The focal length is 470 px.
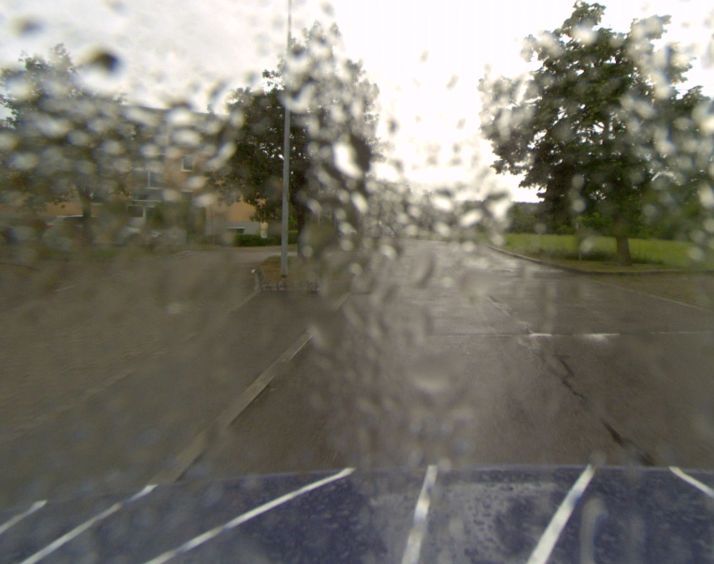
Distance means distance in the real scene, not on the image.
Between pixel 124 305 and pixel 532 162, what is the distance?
14693 millimetres

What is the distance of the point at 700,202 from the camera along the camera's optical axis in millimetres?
15310

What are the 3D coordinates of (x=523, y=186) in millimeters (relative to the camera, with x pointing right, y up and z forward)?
(7093, 3990, 18578)

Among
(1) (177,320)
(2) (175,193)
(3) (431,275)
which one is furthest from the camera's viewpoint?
(2) (175,193)

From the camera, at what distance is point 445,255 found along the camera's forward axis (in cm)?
2271

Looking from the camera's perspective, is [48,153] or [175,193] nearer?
[48,153]

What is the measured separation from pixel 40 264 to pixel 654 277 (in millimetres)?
19426

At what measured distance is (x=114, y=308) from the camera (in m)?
10.2

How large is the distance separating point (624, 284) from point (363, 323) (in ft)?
25.8

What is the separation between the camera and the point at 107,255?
772 inches

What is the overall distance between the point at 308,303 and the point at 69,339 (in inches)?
165

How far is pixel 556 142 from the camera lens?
14.5 meters

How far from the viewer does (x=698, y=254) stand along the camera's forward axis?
104ft

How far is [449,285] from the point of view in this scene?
41.1 feet

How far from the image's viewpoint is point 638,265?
51.5 feet

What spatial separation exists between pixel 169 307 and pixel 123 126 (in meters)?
11.9

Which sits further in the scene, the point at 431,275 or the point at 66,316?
the point at 431,275

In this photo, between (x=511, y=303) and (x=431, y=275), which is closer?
(x=511, y=303)

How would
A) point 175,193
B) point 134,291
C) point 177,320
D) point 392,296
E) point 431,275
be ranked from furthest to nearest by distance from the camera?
point 175,193 → point 431,275 → point 134,291 → point 392,296 → point 177,320

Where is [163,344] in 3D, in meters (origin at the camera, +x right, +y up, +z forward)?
(-2.59, -0.82, 7.27)

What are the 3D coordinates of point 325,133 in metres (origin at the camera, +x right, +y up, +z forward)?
(-0.92, 5.07, 15.96)

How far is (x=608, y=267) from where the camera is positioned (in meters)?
14.9

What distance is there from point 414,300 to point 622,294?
4774 millimetres
